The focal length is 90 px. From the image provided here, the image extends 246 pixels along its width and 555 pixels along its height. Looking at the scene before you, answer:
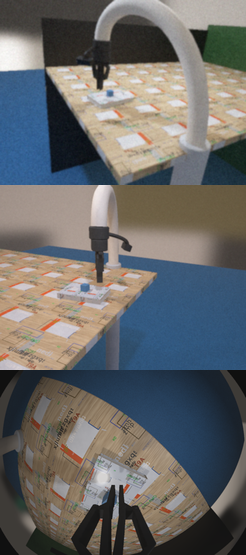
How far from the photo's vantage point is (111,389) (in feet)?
2.787

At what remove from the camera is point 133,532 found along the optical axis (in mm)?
314

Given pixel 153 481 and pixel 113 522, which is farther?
pixel 113 522

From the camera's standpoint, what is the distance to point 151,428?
1.044m

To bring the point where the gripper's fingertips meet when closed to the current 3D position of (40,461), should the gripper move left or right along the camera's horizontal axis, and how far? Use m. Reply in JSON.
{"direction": "left", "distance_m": 0.258}

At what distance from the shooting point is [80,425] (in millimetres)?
164

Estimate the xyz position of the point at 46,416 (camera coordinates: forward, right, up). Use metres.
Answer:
(0.146, -0.211, 0.128)

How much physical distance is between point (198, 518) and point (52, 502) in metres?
0.873

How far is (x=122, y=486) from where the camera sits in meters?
0.138

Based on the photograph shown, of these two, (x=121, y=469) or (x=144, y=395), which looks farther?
(x=144, y=395)

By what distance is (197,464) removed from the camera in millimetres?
1235

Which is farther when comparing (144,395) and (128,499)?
(144,395)

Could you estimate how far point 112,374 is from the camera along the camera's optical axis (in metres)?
0.753

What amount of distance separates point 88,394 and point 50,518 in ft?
2.060

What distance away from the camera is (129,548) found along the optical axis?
43.2cm

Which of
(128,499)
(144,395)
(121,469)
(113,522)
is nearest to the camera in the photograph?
(121,469)

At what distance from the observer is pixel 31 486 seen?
22.7 centimetres

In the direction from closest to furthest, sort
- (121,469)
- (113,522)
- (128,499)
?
1. (121,469)
2. (128,499)
3. (113,522)

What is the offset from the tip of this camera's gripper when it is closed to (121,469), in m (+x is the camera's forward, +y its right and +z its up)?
(0.032, 0.007, 0.032)

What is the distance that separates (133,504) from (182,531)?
1.873 ft

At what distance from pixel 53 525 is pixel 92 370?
1.836 metres

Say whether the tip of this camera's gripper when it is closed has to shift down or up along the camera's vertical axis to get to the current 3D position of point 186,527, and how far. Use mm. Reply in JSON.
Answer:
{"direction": "down", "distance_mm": 421}

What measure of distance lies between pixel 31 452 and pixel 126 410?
1069mm

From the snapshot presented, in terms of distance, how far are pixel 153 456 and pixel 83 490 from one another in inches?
8.34

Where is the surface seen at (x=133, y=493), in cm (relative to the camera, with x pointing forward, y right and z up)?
(20.1, 2.6, -7.5)

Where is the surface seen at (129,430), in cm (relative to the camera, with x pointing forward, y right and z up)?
(17.2, 1.4, 6.6)

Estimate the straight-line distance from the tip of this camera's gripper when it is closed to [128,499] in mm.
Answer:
81
